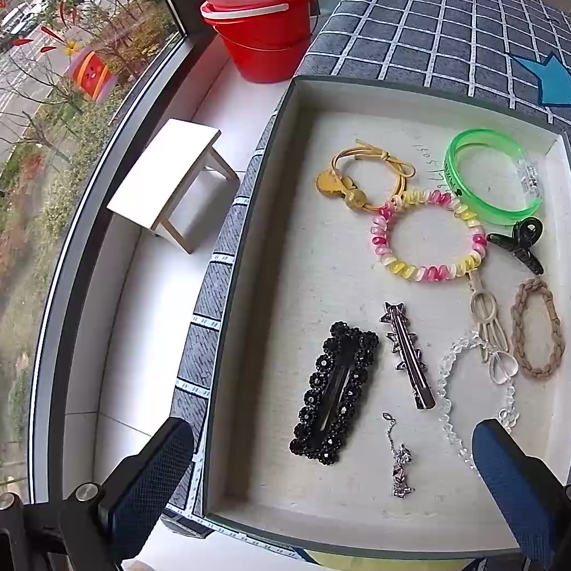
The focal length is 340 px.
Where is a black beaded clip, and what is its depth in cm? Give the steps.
Position in the image: (336, 383)
Edges: (309, 457), (356, 328)
Size in pixels = √((356 - 309)² + (457 - 328)²) = 137 px
True size ≈ 8.0 cm
Distance = focal length · true size / size in pixels = 340 · 8.0 / 137 = 19.9 cm
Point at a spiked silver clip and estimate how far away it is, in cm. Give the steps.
Position in the image: (403, 341)
Edges: (390, 303), (425, 409)
Size in pixels = √((425 - 390)² + (409 - 303)²) = 112 px
True size ≈ 6.4 cm
Distance = focal length · true size / size in pixels = 340 · 6.4 / 112 = 19.4 cm
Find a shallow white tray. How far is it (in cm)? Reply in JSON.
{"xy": [308, 269], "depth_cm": 20.6}
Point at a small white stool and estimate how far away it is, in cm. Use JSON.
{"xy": [181, 149], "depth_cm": 66.1}
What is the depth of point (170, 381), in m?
0.777
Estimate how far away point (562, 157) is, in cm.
19.1
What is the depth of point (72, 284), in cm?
63.4
